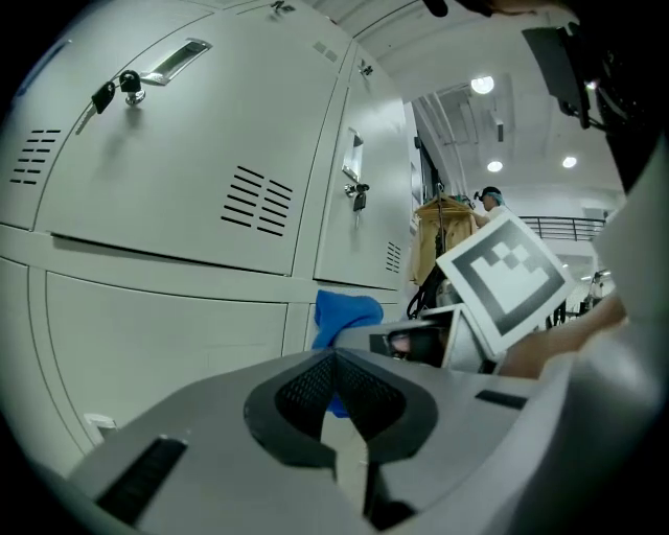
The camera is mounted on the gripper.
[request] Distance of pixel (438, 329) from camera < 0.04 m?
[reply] no
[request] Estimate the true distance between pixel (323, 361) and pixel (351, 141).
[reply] Just about 312 mm.
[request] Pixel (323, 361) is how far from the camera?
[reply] About 89 mm from the camera.
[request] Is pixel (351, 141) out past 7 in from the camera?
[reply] yes
